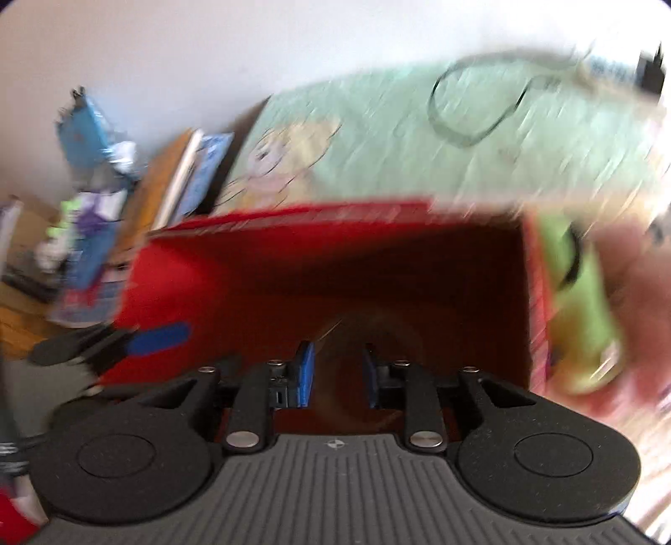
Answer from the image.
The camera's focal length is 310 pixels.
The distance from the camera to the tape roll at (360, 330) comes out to 10.7 inches.
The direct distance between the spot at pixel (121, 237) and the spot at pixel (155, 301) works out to 13.0 inches.
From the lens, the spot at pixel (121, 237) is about 18.6 inches away.
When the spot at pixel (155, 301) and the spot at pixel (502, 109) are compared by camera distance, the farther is the spot at pixel (502, 109).
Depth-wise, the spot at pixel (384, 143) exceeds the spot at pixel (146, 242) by 5.4 inches.
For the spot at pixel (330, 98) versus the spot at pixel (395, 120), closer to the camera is the spot at pixel (395, 120).
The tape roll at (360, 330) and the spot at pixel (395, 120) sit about 11.5 inches from each other.
